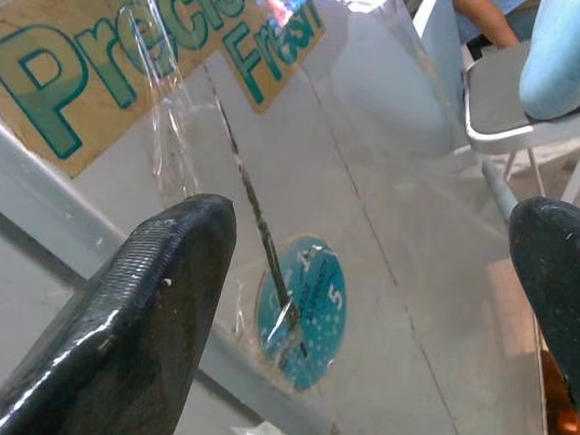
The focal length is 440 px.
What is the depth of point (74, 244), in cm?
14.4
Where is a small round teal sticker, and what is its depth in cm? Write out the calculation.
Pixel: (304, 351)
Endpoints: (301, 238), (301, 390)
Apparent span = 390 − 238 = 152 px
Physical span ≈ 7.5 cm
Distance from the camera = focal length × physical span / apparent span = 440 × 7.5 / 152 = 21.7 cm
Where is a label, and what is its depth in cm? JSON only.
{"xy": [74, 83], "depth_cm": 15.2}
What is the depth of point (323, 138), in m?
0.287
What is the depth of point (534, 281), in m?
0.092
